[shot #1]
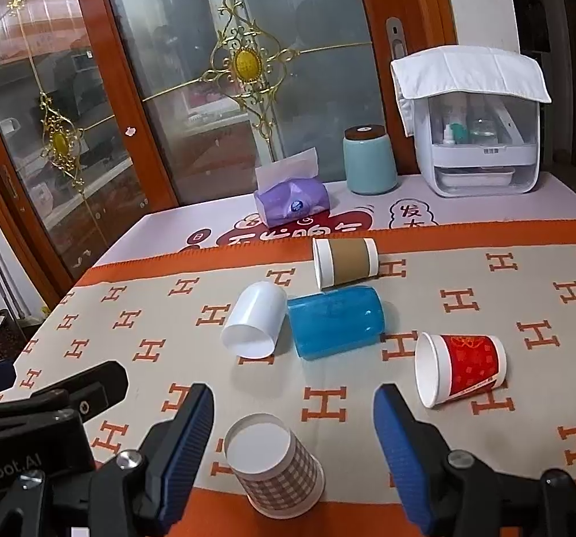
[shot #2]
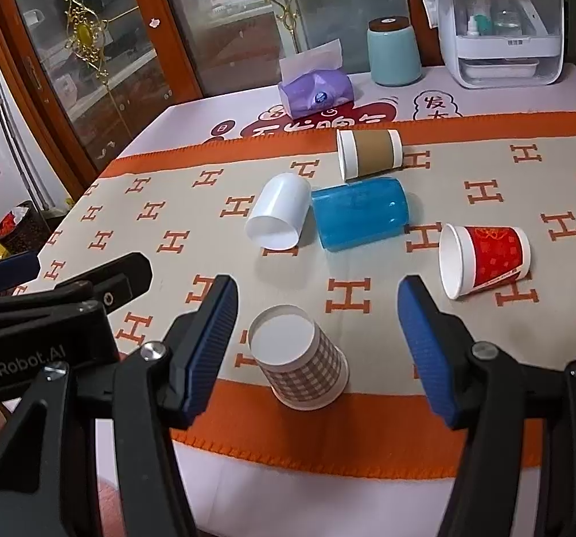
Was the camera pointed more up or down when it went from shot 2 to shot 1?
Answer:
up
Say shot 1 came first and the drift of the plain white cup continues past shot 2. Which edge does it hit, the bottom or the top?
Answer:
the top
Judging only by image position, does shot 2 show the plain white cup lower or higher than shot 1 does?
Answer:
higher
